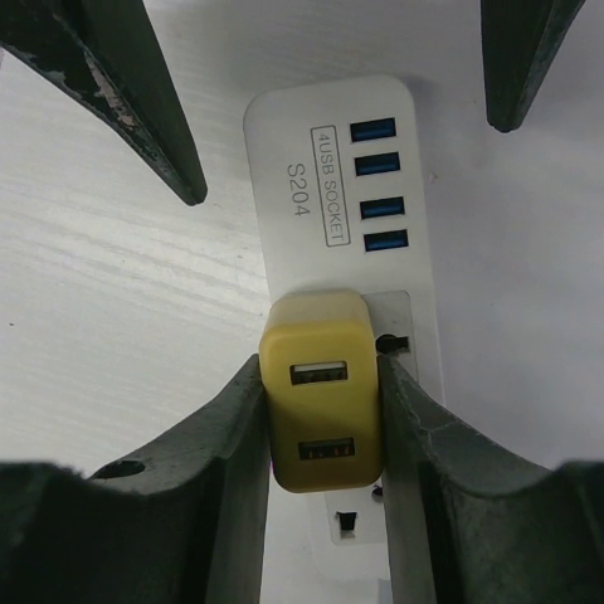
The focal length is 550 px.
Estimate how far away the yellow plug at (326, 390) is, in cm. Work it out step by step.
Actual span ≈ 2.4 cm
Edge pixels: (268, 397), (378, 385)
Span in the image = √((378 − 268)² + (397 − 385)²) = 111 px
Depth = focal length × actual span / span in the image = 550 × 2.4 / 111 = 11.9 cm
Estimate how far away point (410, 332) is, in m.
0.16
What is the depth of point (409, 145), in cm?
15.1
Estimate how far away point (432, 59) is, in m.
0.17
